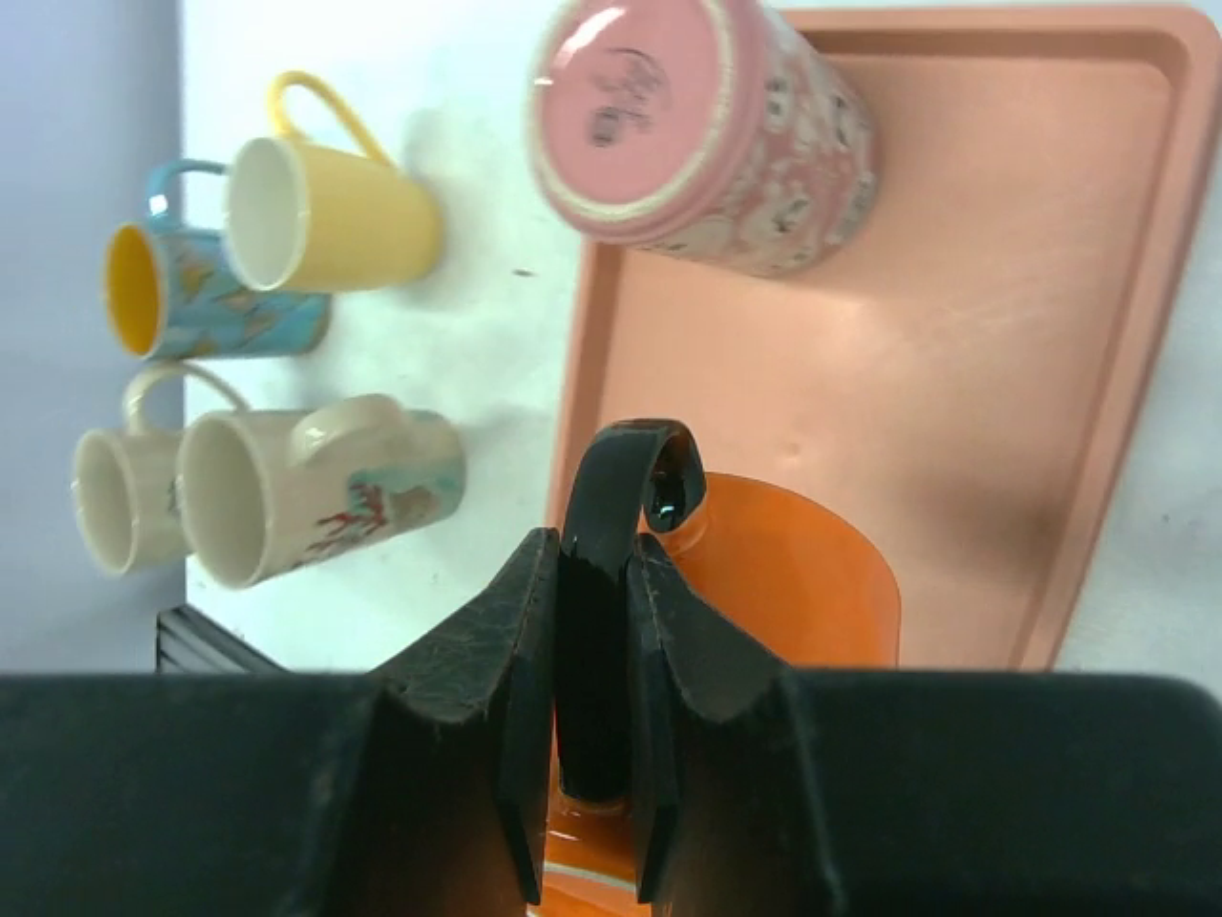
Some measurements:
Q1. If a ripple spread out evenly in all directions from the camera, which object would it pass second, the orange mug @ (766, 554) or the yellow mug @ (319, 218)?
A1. the yellow mug

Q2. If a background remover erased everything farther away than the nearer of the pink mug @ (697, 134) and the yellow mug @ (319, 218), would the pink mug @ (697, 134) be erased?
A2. no

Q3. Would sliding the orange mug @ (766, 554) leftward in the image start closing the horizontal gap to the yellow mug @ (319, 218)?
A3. yes

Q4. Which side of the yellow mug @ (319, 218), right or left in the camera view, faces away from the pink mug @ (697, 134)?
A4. left

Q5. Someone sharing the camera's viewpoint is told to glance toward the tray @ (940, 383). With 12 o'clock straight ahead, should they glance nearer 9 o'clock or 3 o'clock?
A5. 3 o'clock

